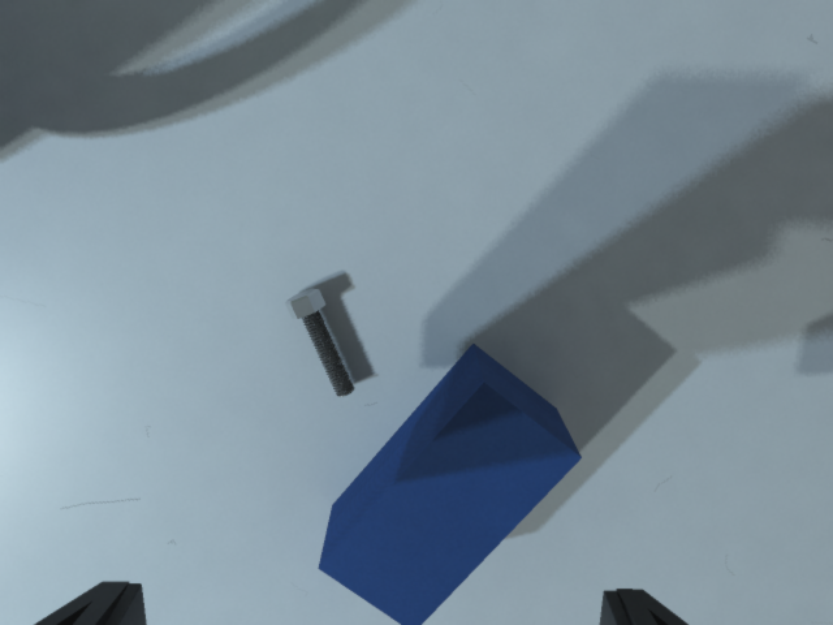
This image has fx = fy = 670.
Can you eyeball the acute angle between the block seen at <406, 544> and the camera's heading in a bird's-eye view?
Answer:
40 degrees
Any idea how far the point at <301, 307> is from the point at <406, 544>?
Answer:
59 millimetres
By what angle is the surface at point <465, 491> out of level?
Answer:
0 degrees
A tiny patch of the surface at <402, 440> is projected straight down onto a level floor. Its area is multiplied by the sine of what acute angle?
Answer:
0 degrees
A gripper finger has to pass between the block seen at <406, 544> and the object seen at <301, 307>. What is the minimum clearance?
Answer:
16 millimetres
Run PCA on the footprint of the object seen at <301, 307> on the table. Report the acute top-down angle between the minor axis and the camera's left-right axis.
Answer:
21 degrees
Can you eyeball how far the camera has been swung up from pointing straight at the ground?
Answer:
15 degrees
